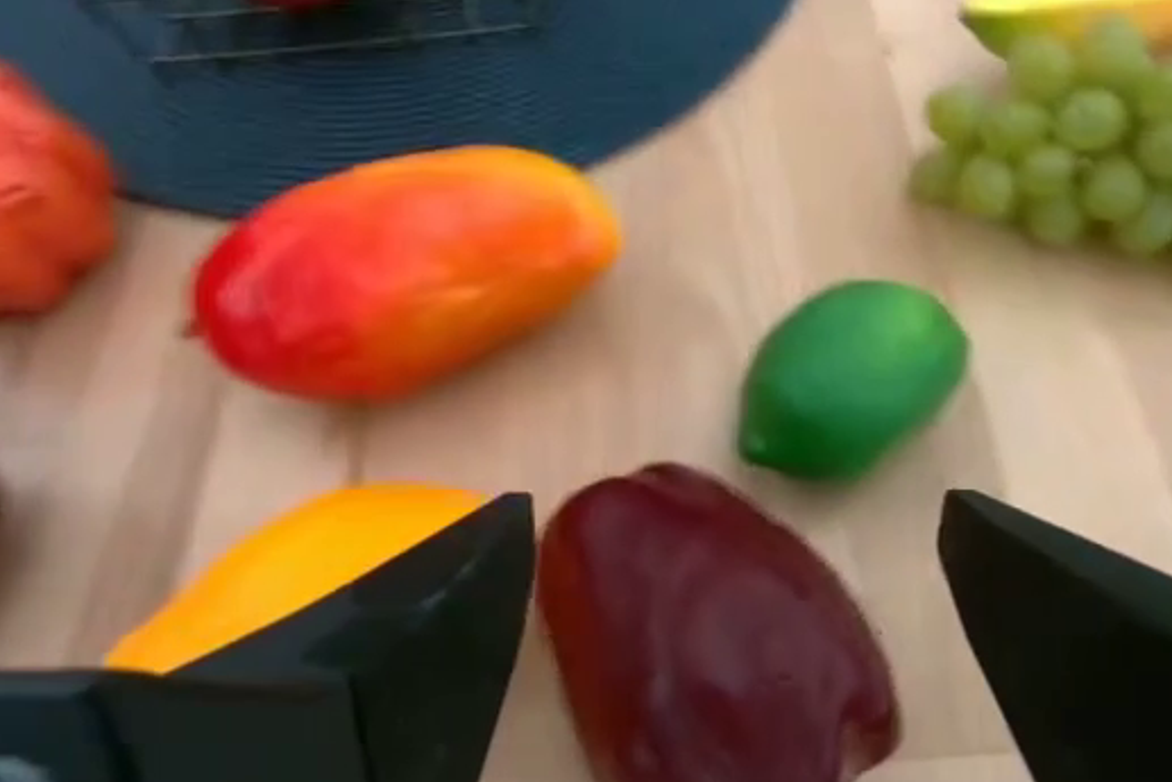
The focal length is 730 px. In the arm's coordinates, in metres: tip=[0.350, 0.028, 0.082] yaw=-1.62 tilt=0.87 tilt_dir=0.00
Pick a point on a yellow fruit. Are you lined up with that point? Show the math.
Yellow fruit: pixel (332, 540)
Spot straight below the gripper: (729, 583)
Error right in the image ≈ -0.085 m
Error up in the image ≈ 0.011 m
Image right, in the arm's axes = (cos(yaw), sin(yaw)) = (cos(-1.62), sin(-1.62)) = (-0.049, -0.999)
Image up, in the arm's axes = (-sin(yaw), cos(yaw)) = (0.999, -0.049)
Move = error right × image right + error up × image up = -0.085 × (-0.049, -0.999) + 0.011 × (0.999, -0.049) = (0.015, 0.084) m
Goal = tip + move = (0.350, 0.028) + (0.015, 0.084) = (0.365, 0.112) m
Distance to move = √(0.015² + 0.084²) = 0.085 m
Lined up (within 0.02 m)? 0.085 ≥ 0.02, so no
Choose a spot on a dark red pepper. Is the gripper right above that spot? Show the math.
Dark red pepper: pixel (719, 658)
Spot straight below the gripper: (729, 583)
Error right in the image ≈ -0.002 m
Error up in the image ≈ -0.014 m
Image right, in the arm's axes = (cos(yaw), sin(yaw)) = (cos(-1.62), sin(-1.62)) = (-0.049, -0.999)
Image up, in the arm's axes = (-sin(yaw), cos(yaw)) = (0.999, -0.049)
Move = error right × image right + error up × image up = -0.002 × (-0.049, -0.999) + (-0.014) × (0.999, -0.049) = (-0.014, 0.003) m
Goal = tip + move = (0.350, 0.028) + (-0.014, 0.003) = (0.336, 0.031) m
Distance to move = √((-0.014)² + 0.003²) = 0.014 m
Lined up (within 0.02 m)? 0.014 < 0.02, so yes
